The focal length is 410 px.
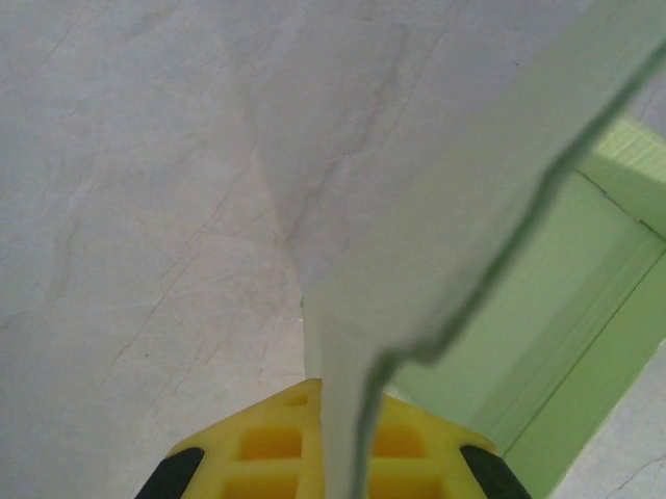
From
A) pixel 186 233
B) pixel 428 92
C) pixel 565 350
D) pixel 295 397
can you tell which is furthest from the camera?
pixel 428 92

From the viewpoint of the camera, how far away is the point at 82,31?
9.67 inches

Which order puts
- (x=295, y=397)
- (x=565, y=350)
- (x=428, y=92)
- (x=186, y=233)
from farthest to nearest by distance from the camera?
(x=428, y=92), (x=186, y=233), (x=565, y=350), (x=295, y=397)

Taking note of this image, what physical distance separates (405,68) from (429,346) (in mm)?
157

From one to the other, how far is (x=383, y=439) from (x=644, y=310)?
0.576ft

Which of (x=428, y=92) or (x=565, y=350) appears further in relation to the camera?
(x=428, y=92)

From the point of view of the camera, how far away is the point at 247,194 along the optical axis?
8.39 inches

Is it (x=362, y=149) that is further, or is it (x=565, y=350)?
(x=362, y=149)

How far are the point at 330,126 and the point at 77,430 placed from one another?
0.193 meters

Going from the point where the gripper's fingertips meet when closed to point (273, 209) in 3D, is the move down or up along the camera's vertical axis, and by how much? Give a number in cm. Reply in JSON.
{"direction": "up", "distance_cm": 5.6}

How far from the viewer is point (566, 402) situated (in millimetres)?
178

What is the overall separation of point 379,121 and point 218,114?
3.53 inches

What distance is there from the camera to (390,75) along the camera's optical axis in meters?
0.233

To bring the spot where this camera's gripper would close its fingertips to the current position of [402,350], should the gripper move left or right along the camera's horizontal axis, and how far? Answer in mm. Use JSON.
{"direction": "right", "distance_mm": 33}

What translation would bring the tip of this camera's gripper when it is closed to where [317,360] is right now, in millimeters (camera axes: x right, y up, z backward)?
(-5, -15, -96)

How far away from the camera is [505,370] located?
184 mm

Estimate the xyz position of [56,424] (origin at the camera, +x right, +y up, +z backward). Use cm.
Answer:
(-12.2, -7.9, -18.3)

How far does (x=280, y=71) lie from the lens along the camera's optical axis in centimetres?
23.5

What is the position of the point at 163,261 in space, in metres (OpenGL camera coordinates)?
(-0.082, -0.005, -0.204)

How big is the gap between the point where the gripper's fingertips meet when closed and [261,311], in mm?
108

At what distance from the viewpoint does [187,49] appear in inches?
9.47

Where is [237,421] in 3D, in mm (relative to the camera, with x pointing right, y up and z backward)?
(-16, -30, -71)

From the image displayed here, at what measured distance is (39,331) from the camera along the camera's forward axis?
19.5 centimetres

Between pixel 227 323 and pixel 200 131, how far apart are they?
10.7 centimetres

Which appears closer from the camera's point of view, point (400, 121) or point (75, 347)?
point (75, 347)

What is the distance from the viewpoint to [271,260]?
7.99 inches

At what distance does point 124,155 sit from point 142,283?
0.241 ft
